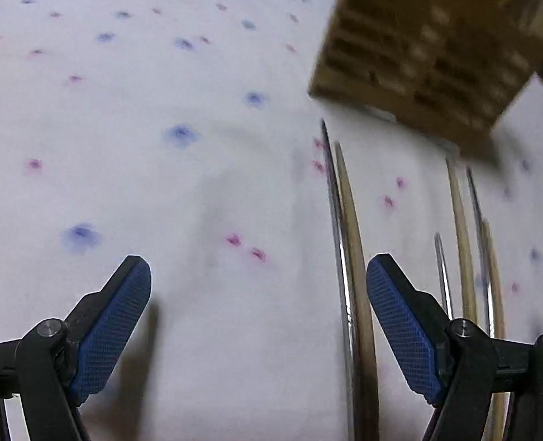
Operator: What distance separates the wooden chopstick at [353, 248] from the camera? Use centimetres.
Robot: 17.6 cm
Operator: distance from the wooden chopstick at [353, 248] to pixel [159, 437]? Use centimetres.
Robot: 12.8 cm
Operator: What is the distance between pixel [373, 120] and pixel [229, 301], measured point to point? Use centimetres.
Robot: 16.3 cm
Operator: Guess how far pixel [373, 120] is from the lens. Use centimetres.
Robot: 23.2 cm
Operator: distance camera pixel [307, 0]
Use centimetres.
Robot: 31.1 cm
Operator: From the viewpoint of this shot, is pixel [256, 27] under 10 cm away?
Robot: No
Operator: what depth is pixel [223, 400] at
Use centimetres.
Robot: 12.6 cm
Operator: How far does pixel [229, 301] lie from the point of view of this shot? Use centimetres.
Robot: 14.8 cm
